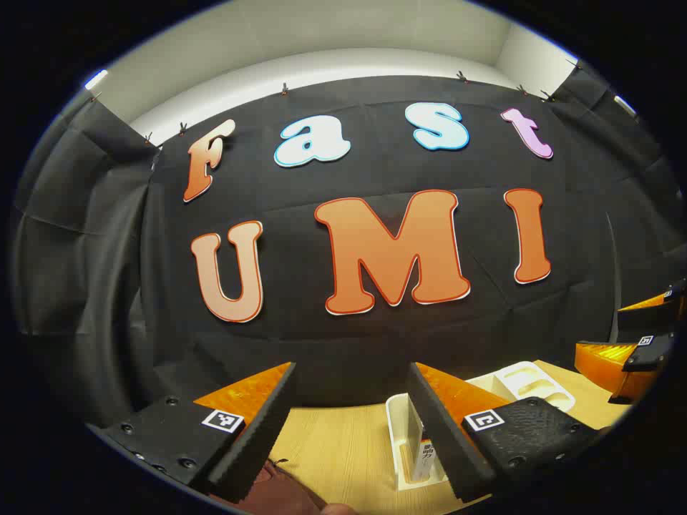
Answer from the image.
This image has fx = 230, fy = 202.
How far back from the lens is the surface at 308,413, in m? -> 0.584m
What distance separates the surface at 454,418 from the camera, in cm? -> 6.3cm
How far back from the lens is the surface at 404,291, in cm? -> 53.9cm
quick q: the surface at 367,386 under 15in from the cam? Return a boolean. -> false
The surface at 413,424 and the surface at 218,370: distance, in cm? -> 65.0cm
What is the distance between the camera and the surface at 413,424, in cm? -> 33.4cm
